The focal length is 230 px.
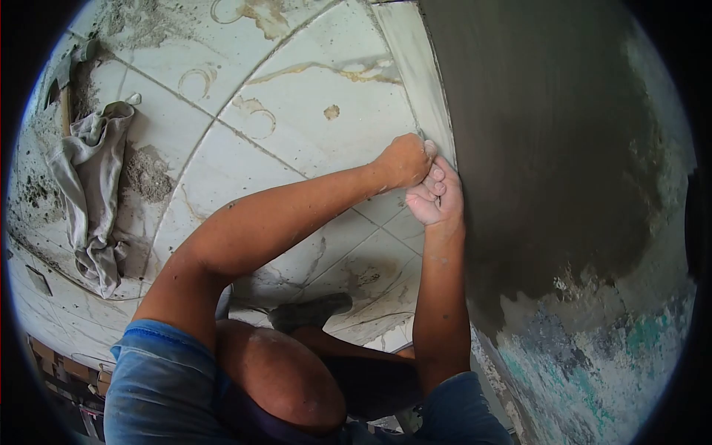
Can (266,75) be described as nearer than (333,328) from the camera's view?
Yes

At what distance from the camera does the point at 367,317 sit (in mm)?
1082

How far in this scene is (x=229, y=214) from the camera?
0.20 meters

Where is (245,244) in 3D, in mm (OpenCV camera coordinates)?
(-105, 17, 200)

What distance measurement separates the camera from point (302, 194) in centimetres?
22.8

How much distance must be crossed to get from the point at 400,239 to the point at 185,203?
0.50 m

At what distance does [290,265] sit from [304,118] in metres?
0.33

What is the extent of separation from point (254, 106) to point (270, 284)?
16.25 inches

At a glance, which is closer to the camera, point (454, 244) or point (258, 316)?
point (454, 244)

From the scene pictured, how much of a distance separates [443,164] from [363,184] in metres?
0.14

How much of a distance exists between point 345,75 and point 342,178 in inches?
5.27

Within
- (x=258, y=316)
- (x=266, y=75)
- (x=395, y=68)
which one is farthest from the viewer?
(x=258, y=316)

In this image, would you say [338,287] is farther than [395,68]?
Yes

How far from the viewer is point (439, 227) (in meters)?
0.30

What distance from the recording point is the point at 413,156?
0.26 meters

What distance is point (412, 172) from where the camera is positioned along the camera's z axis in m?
0.26

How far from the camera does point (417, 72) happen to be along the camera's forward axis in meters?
0.22

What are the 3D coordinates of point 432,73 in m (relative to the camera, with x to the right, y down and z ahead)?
(0.081, -0.163, 0.192)

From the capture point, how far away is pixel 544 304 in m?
0.22

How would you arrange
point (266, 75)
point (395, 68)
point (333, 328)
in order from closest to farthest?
point (266, 75) → point (395, 68) → point (333, 328)

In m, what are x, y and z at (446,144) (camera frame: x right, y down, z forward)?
(0.128, -0.116, 0.291)

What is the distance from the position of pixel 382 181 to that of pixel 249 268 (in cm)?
17.5

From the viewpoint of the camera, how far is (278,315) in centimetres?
60.4
